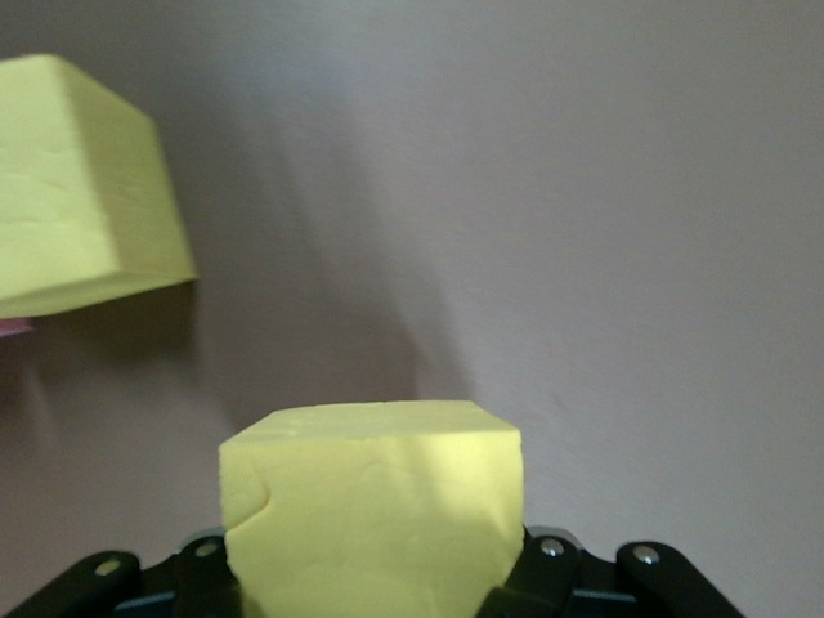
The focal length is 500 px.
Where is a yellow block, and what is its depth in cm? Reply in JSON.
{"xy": [367, 509], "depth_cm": 9.9}
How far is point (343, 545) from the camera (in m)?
0.099
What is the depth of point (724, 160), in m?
0.206
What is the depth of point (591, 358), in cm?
20.7
